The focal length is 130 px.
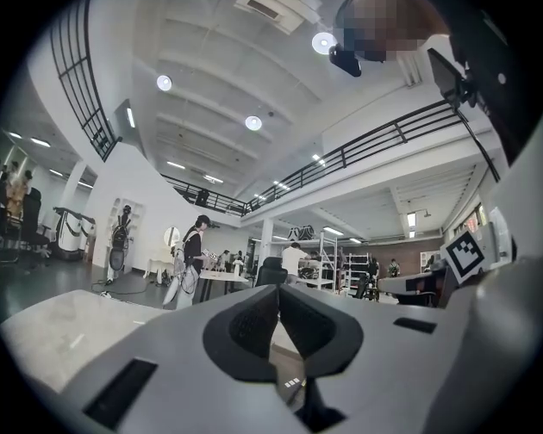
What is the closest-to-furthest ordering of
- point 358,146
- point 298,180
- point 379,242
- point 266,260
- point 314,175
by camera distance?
point 266,260, point 358,146, point 314,175, point 298,180, point 379,242

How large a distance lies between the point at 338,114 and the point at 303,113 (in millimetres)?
1466

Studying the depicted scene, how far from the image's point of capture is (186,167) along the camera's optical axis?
681.7 cm

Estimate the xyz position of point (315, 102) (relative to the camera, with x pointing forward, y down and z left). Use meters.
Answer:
(3.395, -3.890, -1.457)

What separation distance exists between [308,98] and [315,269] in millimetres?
5173

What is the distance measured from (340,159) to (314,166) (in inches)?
35.36

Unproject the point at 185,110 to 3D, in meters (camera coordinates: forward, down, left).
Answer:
(3.829, -4.350, 3.506)

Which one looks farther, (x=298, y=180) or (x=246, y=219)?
(x=246, y=219)

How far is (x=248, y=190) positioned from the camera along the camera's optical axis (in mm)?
7739

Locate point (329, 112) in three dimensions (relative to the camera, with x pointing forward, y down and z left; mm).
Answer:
(3119, -3204, -1766)

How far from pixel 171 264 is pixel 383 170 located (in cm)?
507.0

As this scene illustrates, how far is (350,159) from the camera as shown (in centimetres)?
240.3

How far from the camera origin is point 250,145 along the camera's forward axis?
5.633 m

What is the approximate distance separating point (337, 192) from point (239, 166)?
6055 mm

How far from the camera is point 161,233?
10.051 feet

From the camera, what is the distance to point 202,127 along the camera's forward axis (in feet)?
15.389

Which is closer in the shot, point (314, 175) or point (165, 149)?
point (314, 175)

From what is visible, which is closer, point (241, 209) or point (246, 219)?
point (246, 219)

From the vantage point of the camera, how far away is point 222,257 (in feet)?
17.581

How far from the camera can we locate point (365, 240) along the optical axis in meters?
5.249

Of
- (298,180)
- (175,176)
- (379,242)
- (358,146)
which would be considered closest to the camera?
(358,146)

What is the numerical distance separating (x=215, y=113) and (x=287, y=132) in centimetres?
302.5

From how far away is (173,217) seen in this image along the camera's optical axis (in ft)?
11.108
